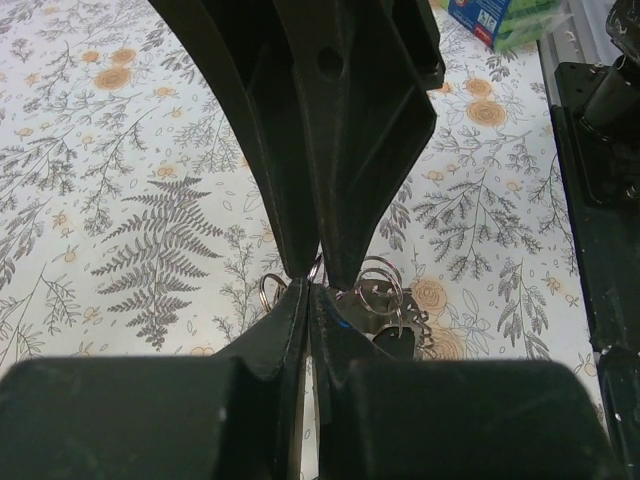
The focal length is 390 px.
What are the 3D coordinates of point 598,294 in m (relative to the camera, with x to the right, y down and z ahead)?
(0.215, 0.038, 0.291)

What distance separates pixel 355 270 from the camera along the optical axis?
14.9cm

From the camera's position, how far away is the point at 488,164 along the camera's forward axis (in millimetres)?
360

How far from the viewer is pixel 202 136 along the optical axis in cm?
38.2

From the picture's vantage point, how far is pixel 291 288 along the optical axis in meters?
0.133

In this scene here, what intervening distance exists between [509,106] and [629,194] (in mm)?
139

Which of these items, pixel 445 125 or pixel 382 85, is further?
pixel 445 125

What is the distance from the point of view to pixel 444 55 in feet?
1.469

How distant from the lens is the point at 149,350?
274 mm

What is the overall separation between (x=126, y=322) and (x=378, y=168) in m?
0.225

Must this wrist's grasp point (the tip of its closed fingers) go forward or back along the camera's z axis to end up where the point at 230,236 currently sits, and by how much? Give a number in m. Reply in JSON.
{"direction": "forward", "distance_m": 0.172}

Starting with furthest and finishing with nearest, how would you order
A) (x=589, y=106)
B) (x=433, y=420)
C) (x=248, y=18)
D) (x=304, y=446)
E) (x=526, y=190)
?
(x=589, y=106), (x=526, y=190), (x=248, y=18), (x=304, y=446), (x=433, y=420)

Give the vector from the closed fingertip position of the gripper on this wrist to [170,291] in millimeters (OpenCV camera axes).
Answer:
(-106, 18, 146)

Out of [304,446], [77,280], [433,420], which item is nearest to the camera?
[433,420]

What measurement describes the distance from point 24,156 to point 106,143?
77 mm

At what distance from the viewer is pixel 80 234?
32.4cm

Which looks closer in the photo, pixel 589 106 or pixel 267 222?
pixel 267 222

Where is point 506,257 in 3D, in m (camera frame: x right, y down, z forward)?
(0.153, 0.011, 0.308)

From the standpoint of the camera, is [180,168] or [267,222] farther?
[180,168]

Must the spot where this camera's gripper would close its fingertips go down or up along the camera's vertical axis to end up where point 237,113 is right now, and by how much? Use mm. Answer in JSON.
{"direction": "up", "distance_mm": 64}

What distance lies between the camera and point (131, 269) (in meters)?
0.306

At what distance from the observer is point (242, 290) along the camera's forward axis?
29.6 centimetres

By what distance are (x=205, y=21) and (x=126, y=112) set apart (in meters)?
0.330

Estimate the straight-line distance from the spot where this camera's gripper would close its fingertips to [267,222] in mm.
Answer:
185

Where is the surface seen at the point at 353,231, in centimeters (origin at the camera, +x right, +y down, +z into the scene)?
(1.5, -0.4, 14.4)

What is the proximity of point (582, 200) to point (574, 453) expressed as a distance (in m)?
0.383

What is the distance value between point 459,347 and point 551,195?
17.1cm
